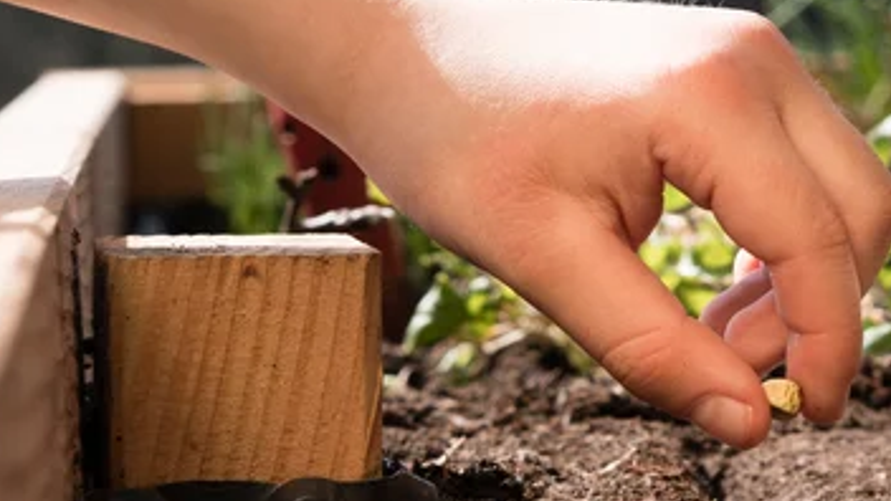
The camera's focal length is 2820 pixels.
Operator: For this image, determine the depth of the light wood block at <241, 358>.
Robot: About 28.6 inches.
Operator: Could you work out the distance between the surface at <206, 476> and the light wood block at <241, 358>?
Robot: About 1.2 inches.
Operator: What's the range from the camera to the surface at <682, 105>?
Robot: About 26.1 inches.
